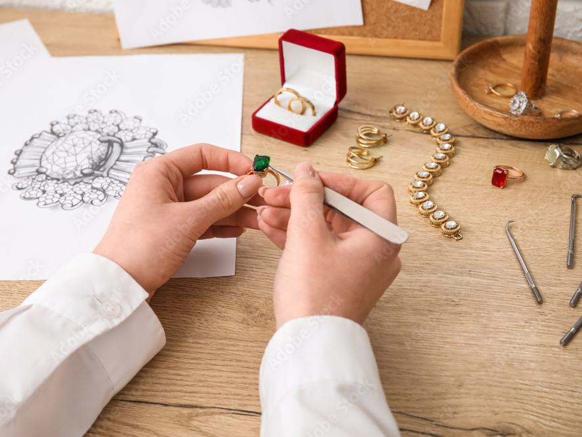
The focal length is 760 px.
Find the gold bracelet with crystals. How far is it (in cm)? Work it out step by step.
Location: (431, 169)
Opposite edges: (419, 113), (444, 236)
Span in pixels = √((444 - 419)² + (236 - 113)²) = 126 px
Actual span ≈ 10.8 cm
Distance = focal length × actual span / span in pixels = 760 × 10.8 / 126 = 65.1 cm
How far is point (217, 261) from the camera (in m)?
0.605
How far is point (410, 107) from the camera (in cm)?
71.9
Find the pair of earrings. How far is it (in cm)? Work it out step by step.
Location: (362, 147)
Opposite edges: (353, 168), (376, 128)
Span in pixels = √((376 - 353)² + (168 - 128)²) = 46 px
Actual span ≈ 4.1 cm
Distance = focal length × actual span / span in pixels = 760 × 4.1 / 46 = 67.7 cm
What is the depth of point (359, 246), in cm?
51.0
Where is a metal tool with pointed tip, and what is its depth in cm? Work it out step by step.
Location: (359, 214)
Opposite edges: (270, 166), (406, 240)
Span in pixels = √((406 - 270)² + (240 - 166)²) = 155 px
Actual span ≈ 10.7 cm
Distance = focal length × actual span / span in pixels = 760 × 10.7 / 155 = 52.5 cm
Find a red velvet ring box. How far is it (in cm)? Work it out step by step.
Location: (309, 81)
Opposite edges: (285, 140), (323, 38)
Span in pixels = √((323 - 285)² + (140 - 38)²) = 109 px
Actual span ≈ 10.2 cm
Distance = focal length × actual span / span in pixels = 760 × 10.2 / 109 = 71.1 cm
